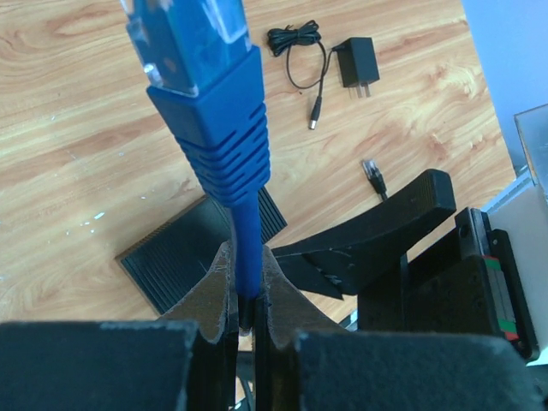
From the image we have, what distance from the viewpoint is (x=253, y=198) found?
87mm

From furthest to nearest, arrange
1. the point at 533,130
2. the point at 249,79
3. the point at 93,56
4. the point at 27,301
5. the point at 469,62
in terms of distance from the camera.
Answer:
1. the point at 469,62
2. the point at 93,56
3. the point at 27,301
4. the point at 533,130
5. the point at 249,79

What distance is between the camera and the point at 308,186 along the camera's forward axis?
0.399m

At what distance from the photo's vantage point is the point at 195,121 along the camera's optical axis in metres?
0.062

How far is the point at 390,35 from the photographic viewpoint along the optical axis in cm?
47.9

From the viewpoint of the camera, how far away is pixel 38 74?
0.894ft

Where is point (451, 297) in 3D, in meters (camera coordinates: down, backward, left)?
(0.036, -0.147, -0.068)

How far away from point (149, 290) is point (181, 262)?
0.033 m

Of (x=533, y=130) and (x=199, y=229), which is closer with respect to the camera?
(x=533, y=130)

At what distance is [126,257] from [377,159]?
1.019ft

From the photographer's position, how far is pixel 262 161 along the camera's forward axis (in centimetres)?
8.1

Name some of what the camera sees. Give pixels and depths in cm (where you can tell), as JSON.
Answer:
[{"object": "plug", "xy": [202, 77], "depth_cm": 5.8}, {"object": "cable", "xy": [247, 235]}, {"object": "switch", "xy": [176, 253], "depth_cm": 29.4}]

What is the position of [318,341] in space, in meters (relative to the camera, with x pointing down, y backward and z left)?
(0.012, -0.034, -0.004)

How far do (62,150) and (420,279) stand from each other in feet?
0.875

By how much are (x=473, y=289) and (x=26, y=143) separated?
0.981 ft

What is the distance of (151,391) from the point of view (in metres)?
0.030

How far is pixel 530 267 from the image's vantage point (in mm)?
133

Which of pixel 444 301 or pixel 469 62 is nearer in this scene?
pixel 444 301
